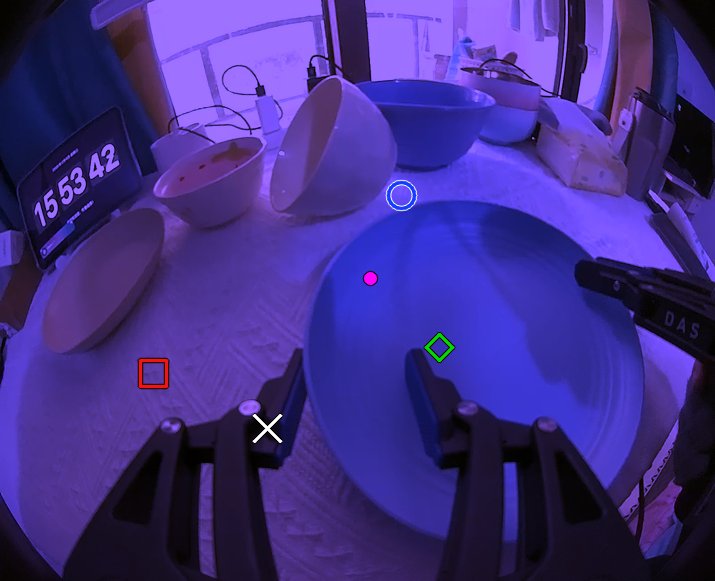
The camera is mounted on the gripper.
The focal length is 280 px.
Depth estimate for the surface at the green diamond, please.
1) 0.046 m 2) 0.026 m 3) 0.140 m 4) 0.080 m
3
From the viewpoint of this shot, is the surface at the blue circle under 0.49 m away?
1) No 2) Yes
2
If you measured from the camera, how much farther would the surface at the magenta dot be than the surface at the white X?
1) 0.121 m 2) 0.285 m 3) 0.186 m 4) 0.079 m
4
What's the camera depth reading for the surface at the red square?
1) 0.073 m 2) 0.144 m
2
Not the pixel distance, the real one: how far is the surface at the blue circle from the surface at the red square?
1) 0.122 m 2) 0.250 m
2
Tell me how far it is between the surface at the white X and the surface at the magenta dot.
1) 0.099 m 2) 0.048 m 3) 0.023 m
1
